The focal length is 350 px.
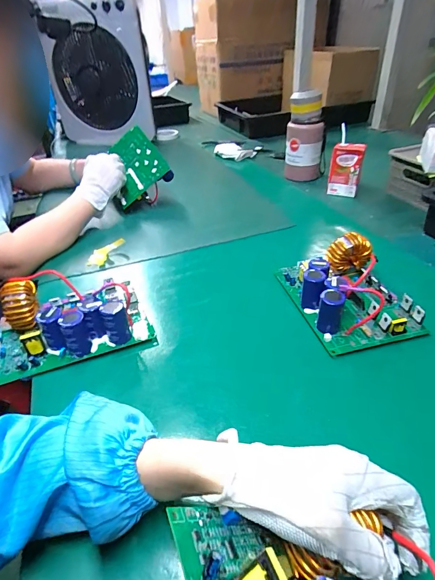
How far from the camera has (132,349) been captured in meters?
0.454

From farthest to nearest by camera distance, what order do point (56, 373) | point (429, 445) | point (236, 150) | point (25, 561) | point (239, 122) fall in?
point (239, 122), point (236, 150), point (429, 445), point (56, 373), point (25, 561)

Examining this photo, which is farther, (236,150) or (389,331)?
(236,150)

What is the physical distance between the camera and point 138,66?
4.590ft

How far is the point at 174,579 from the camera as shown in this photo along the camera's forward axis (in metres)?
0.255

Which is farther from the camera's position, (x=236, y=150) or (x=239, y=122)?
(x=239, y=122)

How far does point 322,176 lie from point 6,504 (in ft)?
3.000

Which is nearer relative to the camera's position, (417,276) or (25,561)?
(25,561)

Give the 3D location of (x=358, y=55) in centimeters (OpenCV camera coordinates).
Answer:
(45.8, -76.3, 112.6)

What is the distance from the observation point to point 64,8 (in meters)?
1.400

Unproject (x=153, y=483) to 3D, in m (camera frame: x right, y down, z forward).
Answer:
(-0.046, 0.139, 0.248)

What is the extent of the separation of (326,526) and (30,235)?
0.658 m

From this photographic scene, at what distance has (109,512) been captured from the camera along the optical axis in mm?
237

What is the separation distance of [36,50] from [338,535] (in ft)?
3.542

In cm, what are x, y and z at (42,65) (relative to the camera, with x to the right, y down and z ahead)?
(-44.6, -57.0, 87.9)

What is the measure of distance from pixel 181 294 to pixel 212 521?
369 millimetres

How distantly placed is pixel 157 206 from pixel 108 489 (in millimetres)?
691

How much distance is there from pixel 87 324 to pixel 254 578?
0.333 m

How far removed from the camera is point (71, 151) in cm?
154.4

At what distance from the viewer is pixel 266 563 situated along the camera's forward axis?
0.181 meters

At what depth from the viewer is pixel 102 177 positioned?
0.745 meters

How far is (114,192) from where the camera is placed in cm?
76.1

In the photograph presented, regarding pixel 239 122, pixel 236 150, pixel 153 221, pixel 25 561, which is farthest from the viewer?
pixel 239 122
